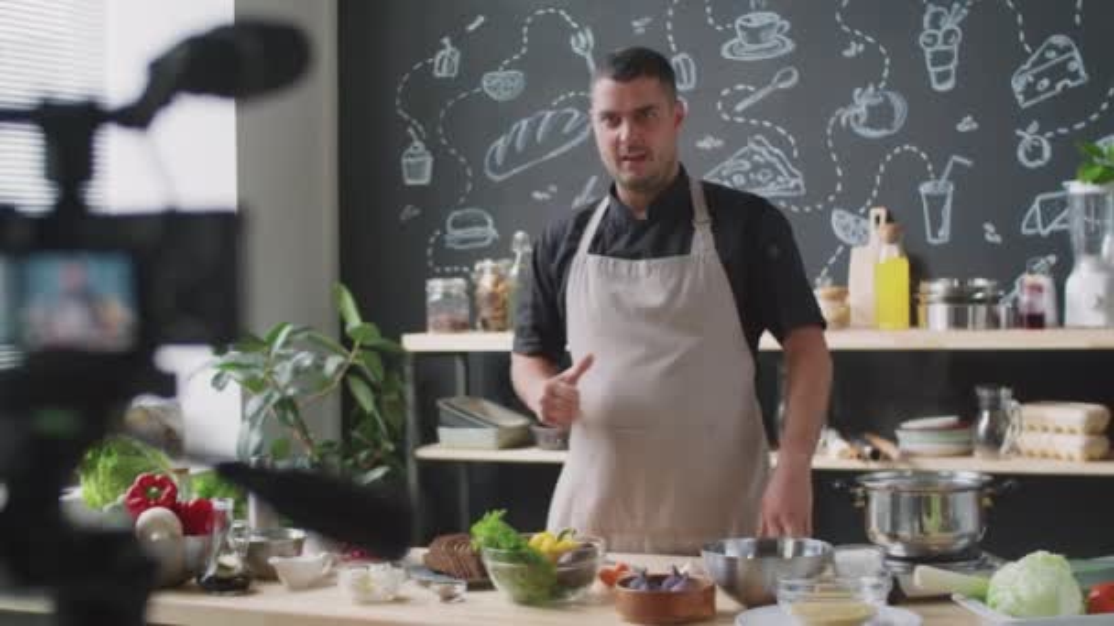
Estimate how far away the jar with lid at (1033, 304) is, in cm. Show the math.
Opposite edges: (1033, 274), (1033, 329)
Actual span ≈ 15.9 cm
Span in the image = 329 − 274 = 55 px
Focal length ≈ 1300 px
Distance from the camera = focal length × actual span / span in the image = 1300 × 15.9 / 55 = 375.8 cm
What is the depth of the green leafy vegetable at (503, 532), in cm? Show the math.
Opposite edges: (471, 526), (537, 553)
Actual span ≈ 11.5 cm
Span in the image = √((537 − 471)² + (553 − 526)²) = 71 px
Distance from the camera = focal length × actual span / span in the image = 1300 × 11.5 / 71 = 210.6 cm
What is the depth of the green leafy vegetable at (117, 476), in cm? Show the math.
Opposite edges: (80, 497), (157, 451)
Actual span ≈ 18.8 cm
Span in the image = √((157 − 80)² + (497 − 451)²) = 90 px
Distance from the camera = focal length × actual span / span in the image = 1300 × 18.8 / 90 = 271.6 cm
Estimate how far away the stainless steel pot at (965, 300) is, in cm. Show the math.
Opposite edges: (917, 297), (1002, 297)
Actual span ≈ 24.3 cm
Span in the image = 1002 − 917 = 85 px
Distance from the camera = focal length × actual span / span in the image = 1300 × 24.3 / 85 = 371.6 cm
